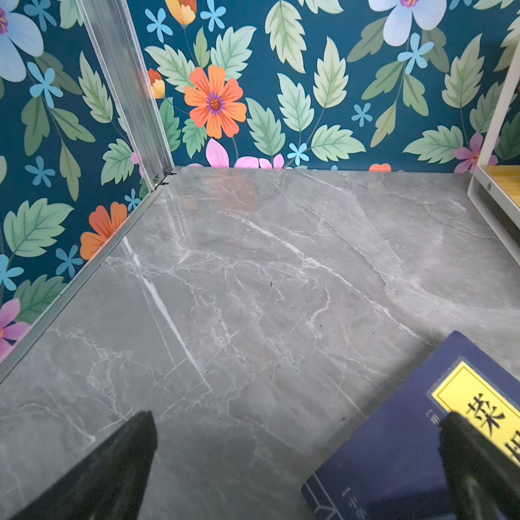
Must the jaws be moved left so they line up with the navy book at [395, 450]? no
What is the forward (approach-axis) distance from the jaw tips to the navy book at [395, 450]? 3.3 cm
